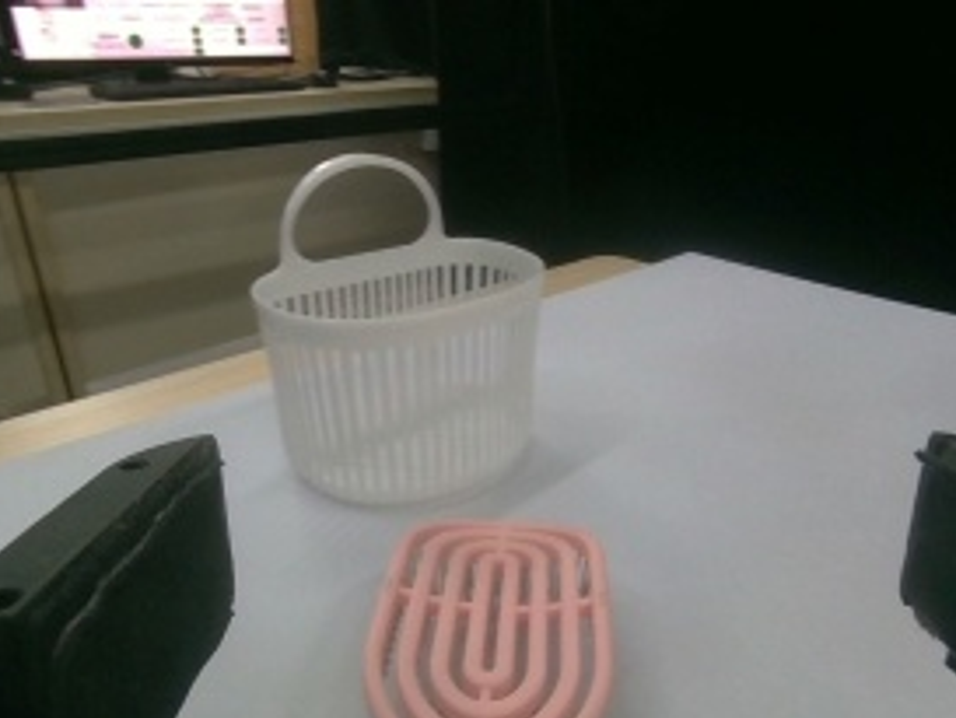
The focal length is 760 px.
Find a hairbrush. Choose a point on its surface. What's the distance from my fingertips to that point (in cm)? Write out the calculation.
Where the fingertips would meet: at (556, 464), depth ≈ 11.2 cm
Hairbrush: at (495, 674), depth ≈ 21.5 cm
Ahead = object depth − fingertip depth = 21.5 − 11.2 = 10.3 cm
Right of the fingertips ≈ -0.7 cm
Down from the fingertips ≈ 6.6 cm
Distance = √(ahead² + right² + down²) = √(10.3² + (-0.7)² + 6.6²) = 12.3 cm
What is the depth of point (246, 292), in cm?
160.7
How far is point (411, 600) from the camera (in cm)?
23.7
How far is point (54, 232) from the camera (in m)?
1.329
